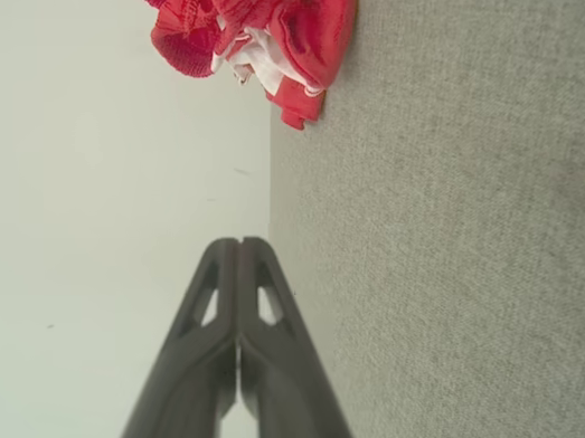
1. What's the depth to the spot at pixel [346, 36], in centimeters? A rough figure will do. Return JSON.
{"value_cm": 21}
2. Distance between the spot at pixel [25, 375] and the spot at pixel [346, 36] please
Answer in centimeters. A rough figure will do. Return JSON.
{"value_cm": 63}
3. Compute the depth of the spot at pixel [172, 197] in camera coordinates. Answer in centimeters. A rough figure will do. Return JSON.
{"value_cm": 60}
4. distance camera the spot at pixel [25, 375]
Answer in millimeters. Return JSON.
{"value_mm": 665}
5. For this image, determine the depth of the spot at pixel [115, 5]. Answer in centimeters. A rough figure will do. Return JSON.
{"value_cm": 49}
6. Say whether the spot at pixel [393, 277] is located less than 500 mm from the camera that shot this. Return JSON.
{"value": true}
